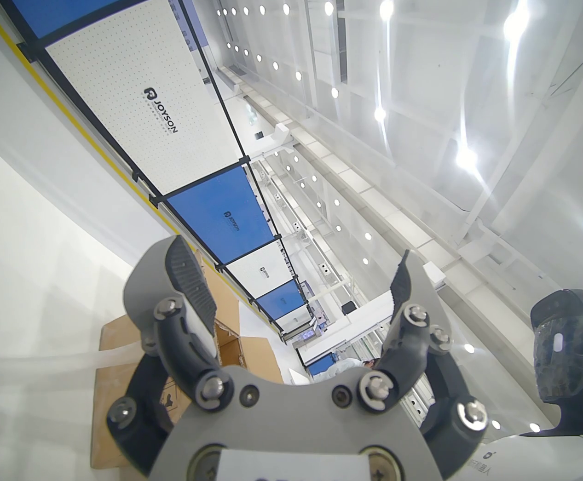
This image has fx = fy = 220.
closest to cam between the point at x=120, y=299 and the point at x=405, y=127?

the point at x=120, y=299

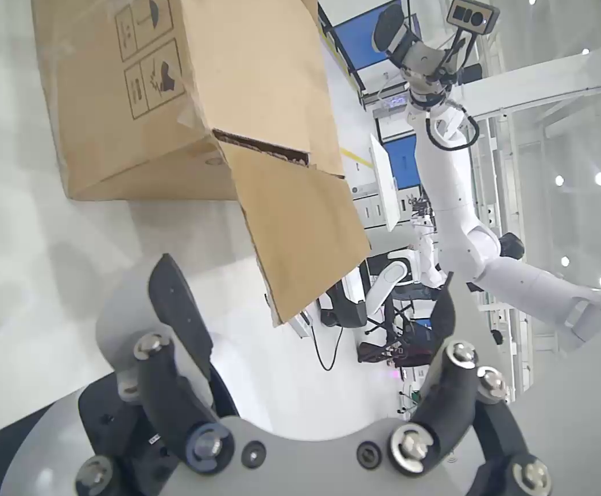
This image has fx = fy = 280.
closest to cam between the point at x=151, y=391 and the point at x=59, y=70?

the point at x=151, y=391

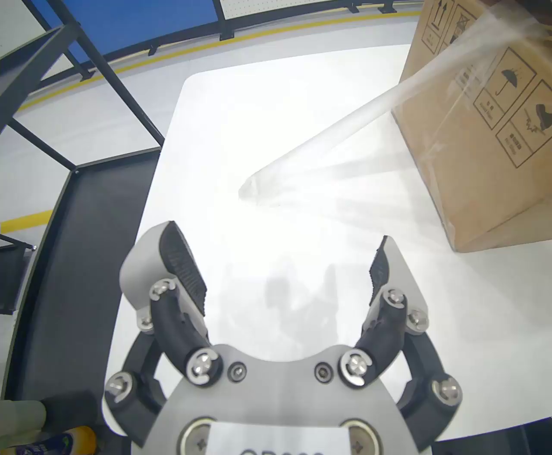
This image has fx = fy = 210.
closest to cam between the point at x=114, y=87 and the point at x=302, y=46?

the point at x=114, y=87

